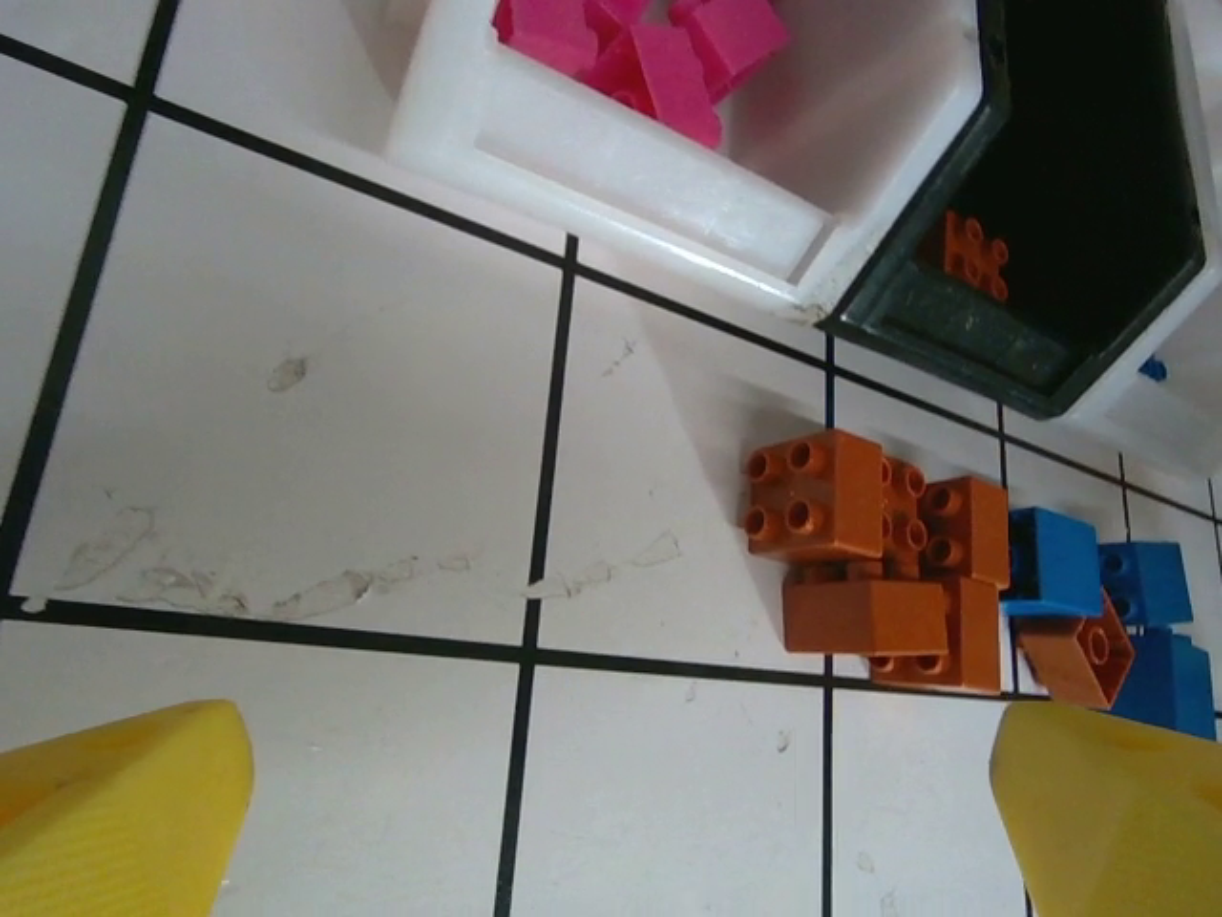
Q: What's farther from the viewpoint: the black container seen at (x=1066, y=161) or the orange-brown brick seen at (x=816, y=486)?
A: the black container
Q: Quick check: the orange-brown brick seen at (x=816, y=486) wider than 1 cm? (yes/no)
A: yes
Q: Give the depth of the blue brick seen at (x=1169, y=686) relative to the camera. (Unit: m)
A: 0.276 m
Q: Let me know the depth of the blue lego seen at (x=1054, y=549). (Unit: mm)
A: 247 mm
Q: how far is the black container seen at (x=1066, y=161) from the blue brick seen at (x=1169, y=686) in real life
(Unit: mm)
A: 197 mm
